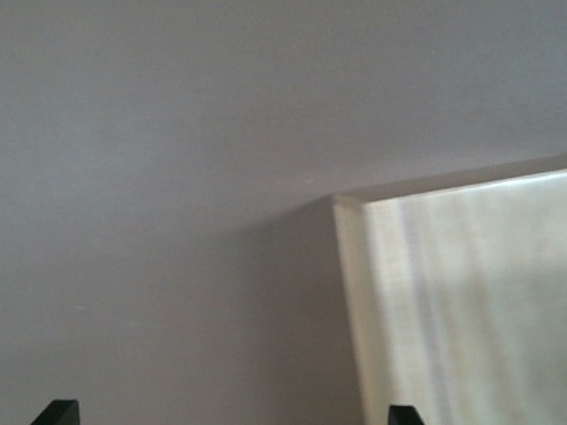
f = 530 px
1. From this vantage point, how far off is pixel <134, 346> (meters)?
0.597 meters.
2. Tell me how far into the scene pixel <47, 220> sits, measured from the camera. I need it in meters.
0.586 meters.
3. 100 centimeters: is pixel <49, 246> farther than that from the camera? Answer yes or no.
No.
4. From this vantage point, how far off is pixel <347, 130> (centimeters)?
58.6 centimeters.
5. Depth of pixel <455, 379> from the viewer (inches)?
15.3 inches.
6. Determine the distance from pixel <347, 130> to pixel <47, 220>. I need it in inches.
13.9 inches.
